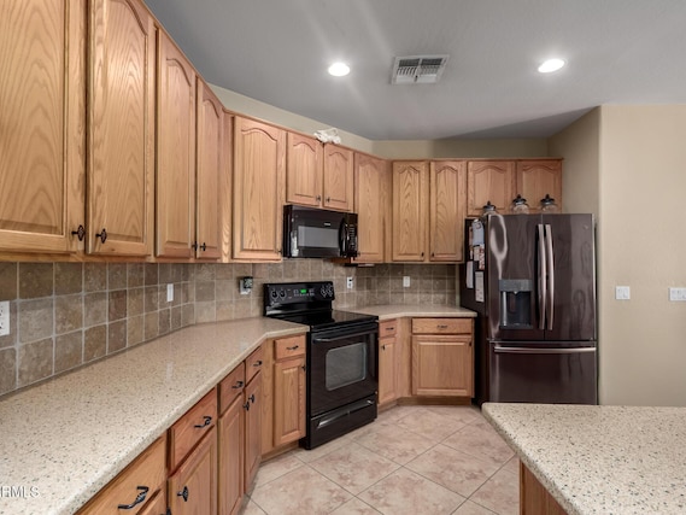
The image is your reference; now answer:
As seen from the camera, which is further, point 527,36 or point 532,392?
point 532,392

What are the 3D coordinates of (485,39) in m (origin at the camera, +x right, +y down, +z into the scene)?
(0.81, -1.24, 1.94)

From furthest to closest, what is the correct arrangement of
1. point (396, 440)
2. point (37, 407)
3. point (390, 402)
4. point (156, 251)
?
point (390, 402)
point (396, 440)
point (156, 251)
point (37, 407)

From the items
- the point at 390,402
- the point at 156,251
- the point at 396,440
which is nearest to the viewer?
the point at 156,251

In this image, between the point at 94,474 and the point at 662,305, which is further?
the point at 662,305

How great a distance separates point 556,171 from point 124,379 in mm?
3724

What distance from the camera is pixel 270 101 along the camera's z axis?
2.77m

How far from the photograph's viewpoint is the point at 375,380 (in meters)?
2.76

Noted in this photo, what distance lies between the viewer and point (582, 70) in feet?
7.43

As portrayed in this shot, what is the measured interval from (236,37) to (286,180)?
0.94 metres

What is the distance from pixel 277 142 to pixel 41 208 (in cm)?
183

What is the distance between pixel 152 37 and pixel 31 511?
1584mm

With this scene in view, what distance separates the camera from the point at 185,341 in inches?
71.6

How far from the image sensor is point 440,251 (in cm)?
333

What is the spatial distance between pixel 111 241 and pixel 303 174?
174 cm

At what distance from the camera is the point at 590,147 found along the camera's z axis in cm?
290

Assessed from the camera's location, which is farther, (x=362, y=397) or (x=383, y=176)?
(x=383, y=176)

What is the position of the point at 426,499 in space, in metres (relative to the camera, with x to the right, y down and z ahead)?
(0.46, 1.34, 1.89)

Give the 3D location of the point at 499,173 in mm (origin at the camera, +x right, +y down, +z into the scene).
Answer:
(1522, -821, 3325)

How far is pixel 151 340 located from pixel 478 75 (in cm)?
263

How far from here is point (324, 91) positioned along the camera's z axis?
2.57 meters

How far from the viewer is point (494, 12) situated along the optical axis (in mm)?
1739

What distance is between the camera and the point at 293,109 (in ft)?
9.50
